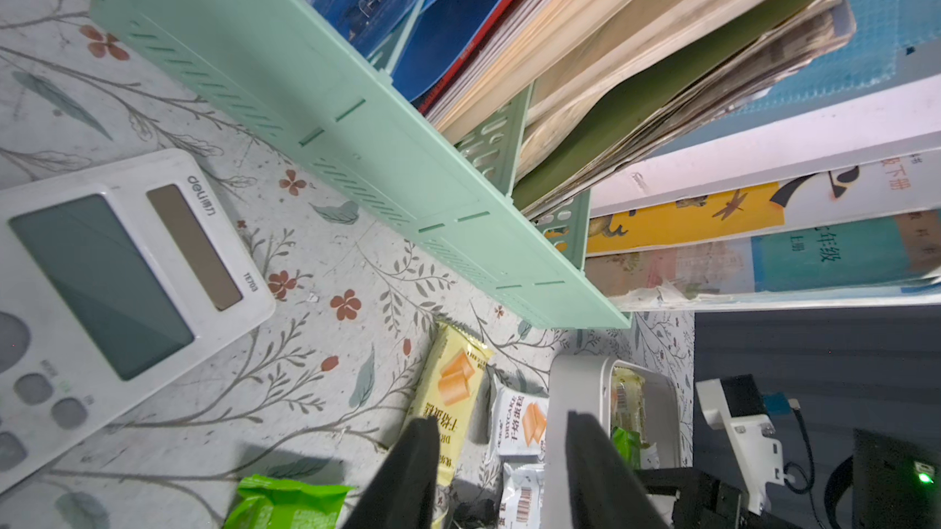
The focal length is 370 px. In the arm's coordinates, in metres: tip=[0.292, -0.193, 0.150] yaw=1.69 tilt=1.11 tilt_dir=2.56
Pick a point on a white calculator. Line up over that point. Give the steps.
White calculator: pixel (83, 293)
Where the gripper would land: (272, 390)
Gap right in the picture ≈ -0.070 m
Gap up in the picture ≈ 0.036 m
Picture right, in the arm's axes = (cos(yaw), sin(yaw)) = (cos(1.69), sin(1.69)) = (-0.119, 0.993)
Picture up, in the arm's axes = (-sin(yaw), cos(yaw)) = (-0.993, -0.119)
Move = gap right * picture right + gap up * picture up = -0.070 * (-0.119, 0.993) + 0.036 * (-0.993, -0.119) = (-0.027, -0.074) m
Goal = tip + move = (0.292, -0.193) + (-0.027, -0.074) = (0.265, -0.267) m
Length of the move = sqrt((-0.027)^2 + (-0.074)^2) = 0.079 m
Lined up before the move (within 0.02 m)? 0.079 >= 0.02, so no
